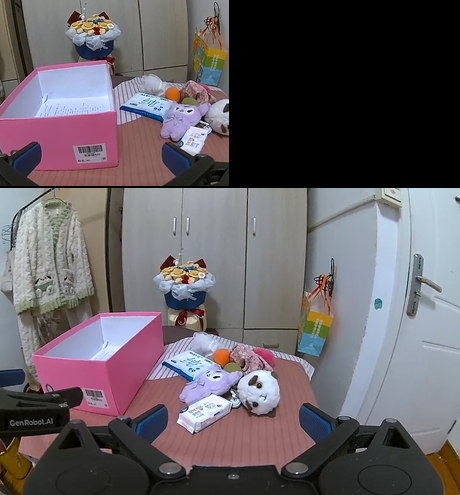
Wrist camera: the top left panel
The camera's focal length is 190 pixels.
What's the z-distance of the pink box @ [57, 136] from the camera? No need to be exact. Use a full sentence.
The distance between the lens and the pink box @ [57, 136] is 10 inches.

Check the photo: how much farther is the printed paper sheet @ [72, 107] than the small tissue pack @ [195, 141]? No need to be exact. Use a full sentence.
The range offset of the printed paper sheet @ [72, 107] beyond the small tissue pack @ [195, 141] is 7 inches.

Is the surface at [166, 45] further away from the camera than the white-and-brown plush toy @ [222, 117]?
Yes.

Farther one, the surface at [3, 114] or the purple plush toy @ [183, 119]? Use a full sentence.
Of the surface at [3, 114] and the purple plush toy @ [183, 119], the one sitting further away is the purple plush toy @ [183, 119].

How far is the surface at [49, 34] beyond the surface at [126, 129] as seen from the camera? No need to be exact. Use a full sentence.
Taking the surface at [126, 129] as the reference, the surface at [49, 34] is farther away by 25 inches.

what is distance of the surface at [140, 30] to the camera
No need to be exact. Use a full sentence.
In this image, the depth of the surface at [140, 30] is roughly 44 inches.

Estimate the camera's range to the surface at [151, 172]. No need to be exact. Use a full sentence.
The distance between the camera and the surface at [151, 172] comes out to 11 inches.

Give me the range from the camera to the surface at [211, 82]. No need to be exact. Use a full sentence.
In camera coordinates, the surface at [211, 82] has a depth of 34 inches.

